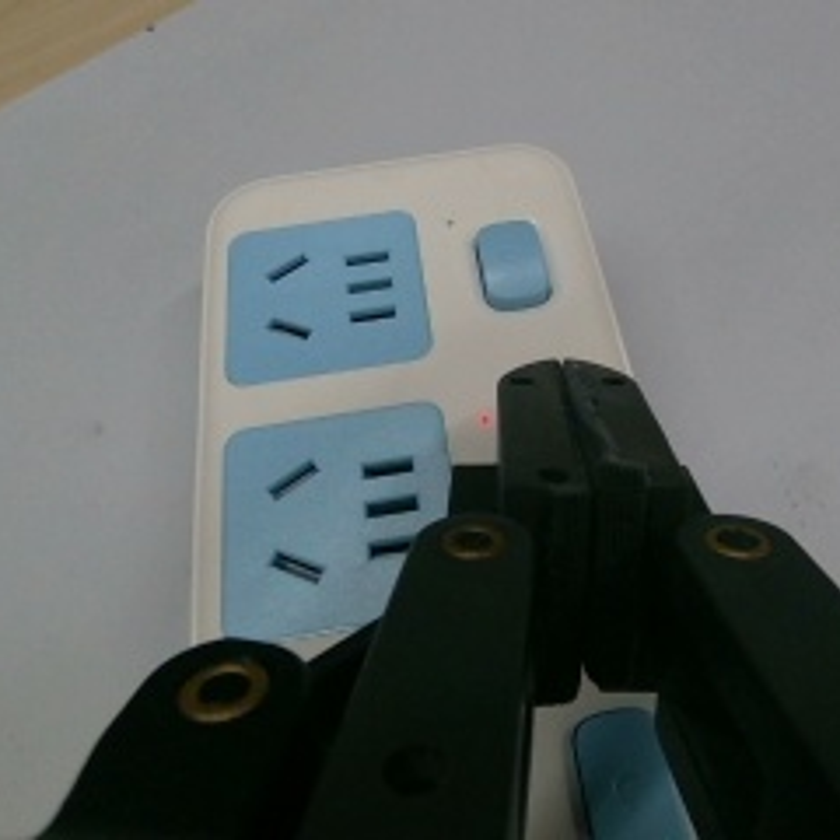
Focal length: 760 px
gripper aperture needed for the blue switch at (509, 267), in inches? Digits only.
=> 0.5
Camera distance of the power strip at (397, 334), in inches? Digits only.
=> 5.0
please estimate depth for the blue switch at (509, 267)
(Unit: inches) Digits only.
=> 5.2
